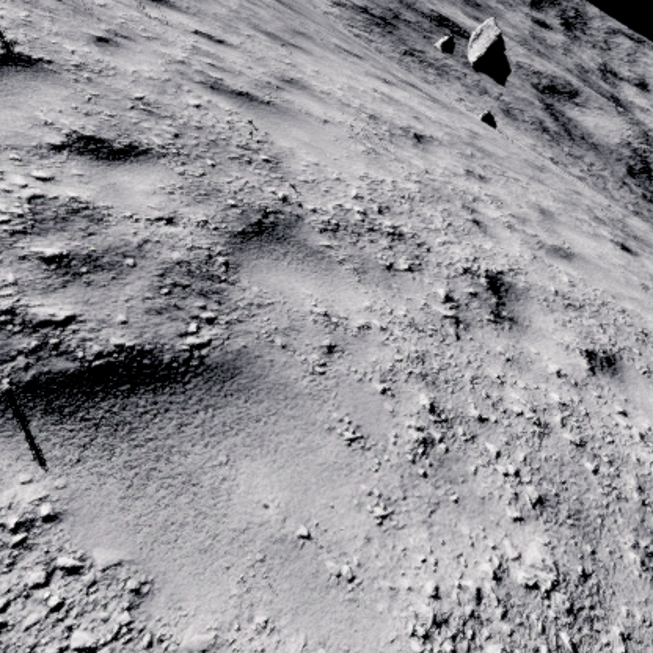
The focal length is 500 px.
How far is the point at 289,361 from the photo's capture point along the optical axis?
2508mm

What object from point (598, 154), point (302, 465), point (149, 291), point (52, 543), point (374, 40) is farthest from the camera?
point (598, 154)

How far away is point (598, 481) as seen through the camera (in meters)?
3.03

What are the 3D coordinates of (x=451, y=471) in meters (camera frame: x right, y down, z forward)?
(0.59, 0.70, 2.49)

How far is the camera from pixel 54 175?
2.73 m

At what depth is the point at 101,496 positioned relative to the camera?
1.59 metres

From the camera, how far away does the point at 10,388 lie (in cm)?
161

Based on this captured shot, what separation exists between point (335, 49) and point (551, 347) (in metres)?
8.95

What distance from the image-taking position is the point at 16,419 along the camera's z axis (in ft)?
5.35

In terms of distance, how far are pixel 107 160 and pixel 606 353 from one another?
13.8 ft

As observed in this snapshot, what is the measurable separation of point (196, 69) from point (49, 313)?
4.02 meters

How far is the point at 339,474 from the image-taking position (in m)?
2.13

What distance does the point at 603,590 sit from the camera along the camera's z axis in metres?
2.38

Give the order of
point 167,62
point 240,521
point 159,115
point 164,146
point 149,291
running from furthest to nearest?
point 167,62, point 159,115, point 164,146, point 149,291, point 240,521

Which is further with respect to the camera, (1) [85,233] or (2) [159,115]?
(2) [159,115]

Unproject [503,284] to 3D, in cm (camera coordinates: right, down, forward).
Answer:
(152, -36, 458)

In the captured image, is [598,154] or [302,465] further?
[598,154]

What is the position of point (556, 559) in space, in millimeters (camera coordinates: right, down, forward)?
(1037, 1067, 2394)

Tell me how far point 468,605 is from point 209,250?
216cm

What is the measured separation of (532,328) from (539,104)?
76.9 meters

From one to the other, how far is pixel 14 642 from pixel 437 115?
1101 centimetres

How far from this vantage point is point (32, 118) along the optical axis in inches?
119

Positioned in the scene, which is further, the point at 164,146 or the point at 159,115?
the point at 159,115
